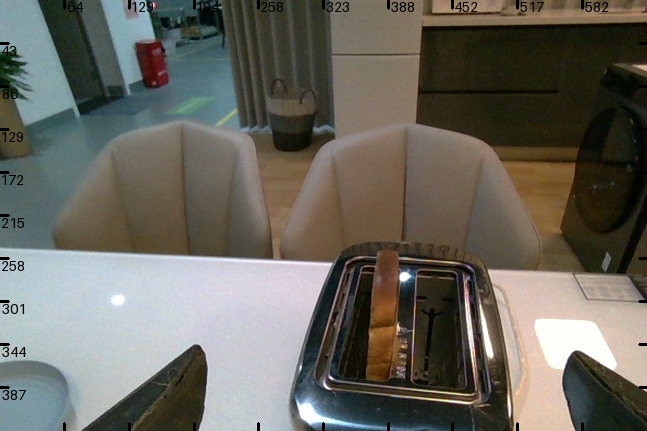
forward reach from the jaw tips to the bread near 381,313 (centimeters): 18
